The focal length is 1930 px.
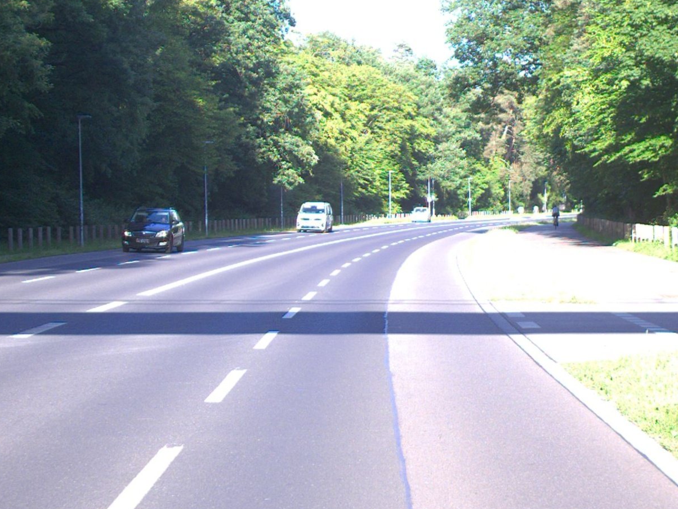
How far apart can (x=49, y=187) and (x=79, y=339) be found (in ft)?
180

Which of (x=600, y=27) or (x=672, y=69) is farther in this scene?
(x=600, y=27)

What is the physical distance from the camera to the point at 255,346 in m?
21.6

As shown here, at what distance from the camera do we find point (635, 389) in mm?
16555

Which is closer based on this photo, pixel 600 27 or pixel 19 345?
pixel 19 345

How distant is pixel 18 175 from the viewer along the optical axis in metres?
77.4

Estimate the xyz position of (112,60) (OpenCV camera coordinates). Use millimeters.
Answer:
(-8406, -7182, 71910)

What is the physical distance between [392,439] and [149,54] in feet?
201

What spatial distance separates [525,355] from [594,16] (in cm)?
5578

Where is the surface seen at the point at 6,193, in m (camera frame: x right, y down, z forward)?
(-12.95, -2.34, 75.37)

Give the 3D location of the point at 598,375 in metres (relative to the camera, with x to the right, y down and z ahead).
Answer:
(2.45, 1.13, 18.15)

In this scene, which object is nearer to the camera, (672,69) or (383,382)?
(383,382)

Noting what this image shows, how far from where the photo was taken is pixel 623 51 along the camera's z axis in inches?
2474

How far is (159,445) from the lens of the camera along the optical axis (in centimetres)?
1255

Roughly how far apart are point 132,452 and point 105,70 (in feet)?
201

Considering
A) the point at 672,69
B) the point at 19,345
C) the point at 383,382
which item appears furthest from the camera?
the point at 672,69

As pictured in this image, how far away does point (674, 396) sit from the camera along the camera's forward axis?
1581 centimetres

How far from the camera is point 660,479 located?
36.9 ft

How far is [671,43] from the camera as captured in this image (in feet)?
187

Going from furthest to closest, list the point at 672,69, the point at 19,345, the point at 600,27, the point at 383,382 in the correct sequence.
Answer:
1. the point at 600,27
2. the point at 672,69
3. the point at 19,345
4. the point at 383,382

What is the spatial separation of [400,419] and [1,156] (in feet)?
213

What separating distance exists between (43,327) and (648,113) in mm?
42238

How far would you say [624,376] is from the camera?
1787cm
